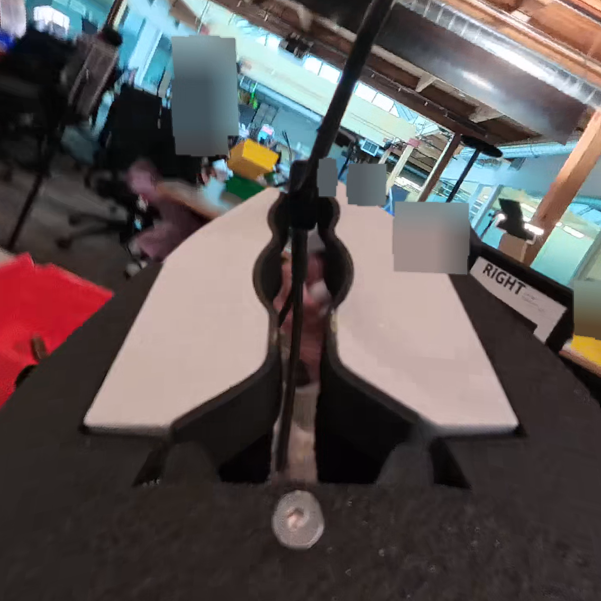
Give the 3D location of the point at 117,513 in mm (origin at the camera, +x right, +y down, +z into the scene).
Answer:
(-21, 24, 55)

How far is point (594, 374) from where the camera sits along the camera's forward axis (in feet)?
4.913

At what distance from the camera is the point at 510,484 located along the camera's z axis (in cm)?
6.1

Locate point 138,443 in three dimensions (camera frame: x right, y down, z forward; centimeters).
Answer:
(-2.3, 1.9, 6.6)

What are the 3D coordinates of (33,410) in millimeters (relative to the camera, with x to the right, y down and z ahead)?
(-40, 15, 69)

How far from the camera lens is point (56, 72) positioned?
266.3 centimetres

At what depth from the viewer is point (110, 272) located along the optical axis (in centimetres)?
244.1

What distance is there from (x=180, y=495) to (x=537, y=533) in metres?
0.041

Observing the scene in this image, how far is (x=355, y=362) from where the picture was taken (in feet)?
0.246

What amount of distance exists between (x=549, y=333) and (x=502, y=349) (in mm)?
633

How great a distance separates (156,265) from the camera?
0.306 ft

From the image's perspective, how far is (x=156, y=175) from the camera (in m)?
2.303

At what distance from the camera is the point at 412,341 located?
7.8 cm

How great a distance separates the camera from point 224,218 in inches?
4.20
